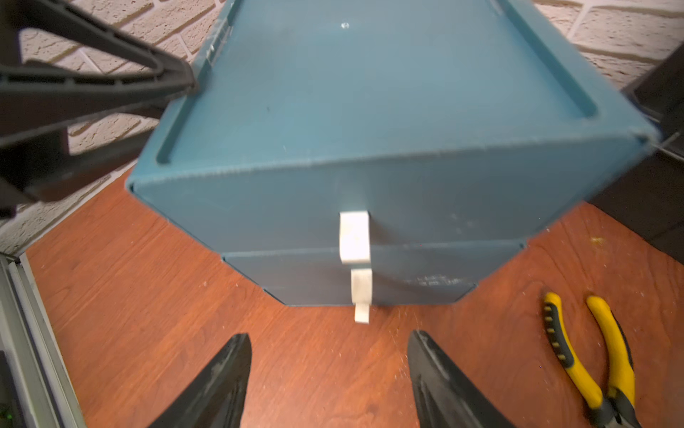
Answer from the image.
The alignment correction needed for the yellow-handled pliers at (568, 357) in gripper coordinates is 21 cm right and 12 cm down.
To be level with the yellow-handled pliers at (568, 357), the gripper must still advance 8 cm.
